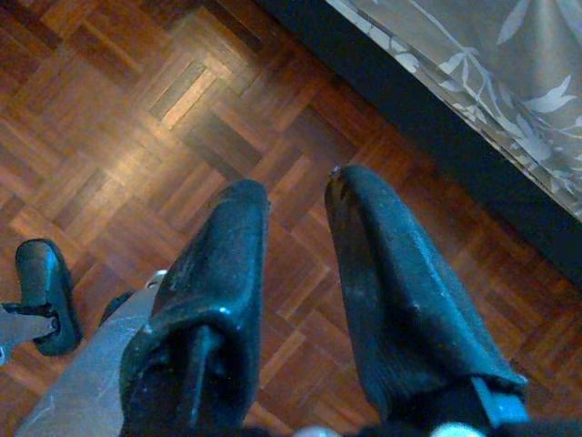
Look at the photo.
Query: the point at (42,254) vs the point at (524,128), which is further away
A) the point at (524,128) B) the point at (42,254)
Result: B
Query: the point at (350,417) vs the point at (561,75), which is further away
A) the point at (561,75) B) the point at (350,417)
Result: B
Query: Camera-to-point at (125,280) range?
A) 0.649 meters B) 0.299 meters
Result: A
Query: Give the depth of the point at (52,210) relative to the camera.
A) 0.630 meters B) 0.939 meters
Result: A
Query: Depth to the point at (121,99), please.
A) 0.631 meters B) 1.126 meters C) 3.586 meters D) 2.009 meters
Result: A
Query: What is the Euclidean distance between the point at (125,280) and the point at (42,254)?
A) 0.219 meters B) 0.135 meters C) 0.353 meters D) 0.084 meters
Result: B
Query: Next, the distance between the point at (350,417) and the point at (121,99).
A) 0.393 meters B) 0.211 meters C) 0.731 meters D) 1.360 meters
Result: C
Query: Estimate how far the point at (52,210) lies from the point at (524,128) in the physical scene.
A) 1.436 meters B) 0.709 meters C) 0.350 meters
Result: B
